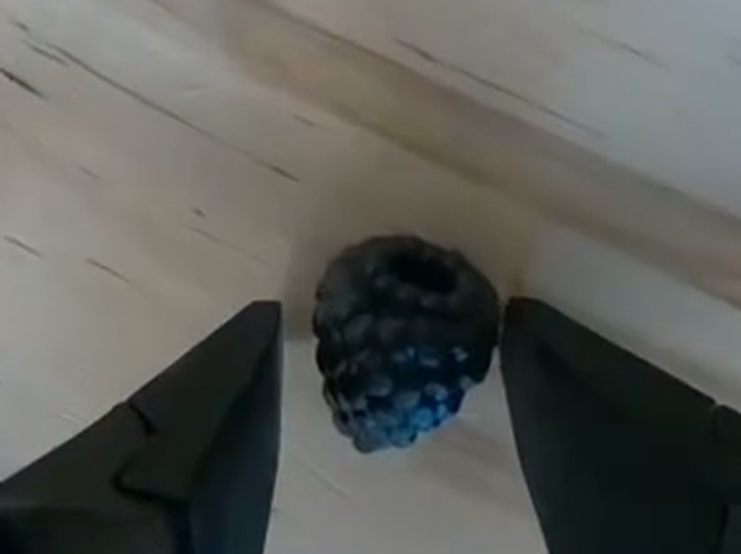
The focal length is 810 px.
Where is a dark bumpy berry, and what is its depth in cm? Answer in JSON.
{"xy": [404, 341], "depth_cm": 9.5}
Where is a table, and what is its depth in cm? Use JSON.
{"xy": [33, 50], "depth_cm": 10.2}
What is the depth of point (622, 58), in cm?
9.7
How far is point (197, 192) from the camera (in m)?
0.104
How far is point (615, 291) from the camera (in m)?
0.102
